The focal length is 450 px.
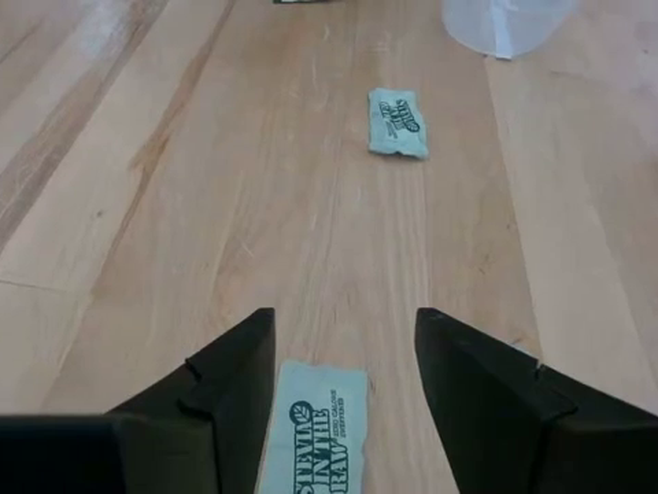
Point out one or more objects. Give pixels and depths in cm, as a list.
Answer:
- pale Stevia sachet (317, 439): 16.2 cm

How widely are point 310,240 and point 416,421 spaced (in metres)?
0.091

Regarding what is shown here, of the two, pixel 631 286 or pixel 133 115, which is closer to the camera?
pixel 631 286

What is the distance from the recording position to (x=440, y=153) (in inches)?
10.34

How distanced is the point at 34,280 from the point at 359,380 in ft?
0.469

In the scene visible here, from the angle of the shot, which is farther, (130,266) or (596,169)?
(596,169)

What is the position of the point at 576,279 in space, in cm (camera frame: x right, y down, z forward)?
(11.9, 1.6, 22.2)

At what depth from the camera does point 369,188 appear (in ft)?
0.781

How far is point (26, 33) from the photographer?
0.914 ft

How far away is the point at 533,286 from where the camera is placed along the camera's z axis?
0.216m

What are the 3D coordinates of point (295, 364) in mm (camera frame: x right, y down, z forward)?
(-14, 47, 178)

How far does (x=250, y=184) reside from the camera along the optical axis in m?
0.229

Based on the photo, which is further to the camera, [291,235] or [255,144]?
[255,144]

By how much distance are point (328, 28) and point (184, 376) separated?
12.51 inches

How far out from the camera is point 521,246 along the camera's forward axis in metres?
0.229

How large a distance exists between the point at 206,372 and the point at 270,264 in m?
0.133

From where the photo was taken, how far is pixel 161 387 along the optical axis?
65 millimetres

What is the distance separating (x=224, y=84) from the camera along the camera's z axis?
27.4 centimetres
